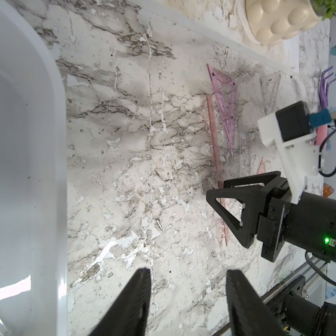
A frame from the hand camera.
In the plane at right angles to the fingers, the tool must move to align with the plant pot at <274, 20> by 12.5 cm to the right and 14.8 cm up.
The planar move that aligns the end effector with the white storage box at <61, 145> is 7.4 cm to the left and 5.1 cm up.
